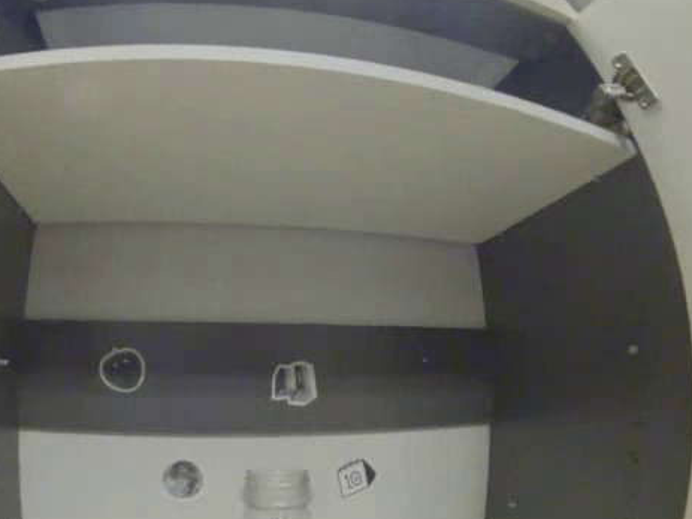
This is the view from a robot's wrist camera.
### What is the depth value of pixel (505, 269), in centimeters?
53.6 centimeters

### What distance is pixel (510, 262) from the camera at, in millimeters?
529 millimeters

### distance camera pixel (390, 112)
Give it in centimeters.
32.5 centimeters

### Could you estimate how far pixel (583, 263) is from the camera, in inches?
16.4 inches

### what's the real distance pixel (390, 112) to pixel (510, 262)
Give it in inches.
11.0 inches

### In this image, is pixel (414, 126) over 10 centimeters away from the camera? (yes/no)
yes

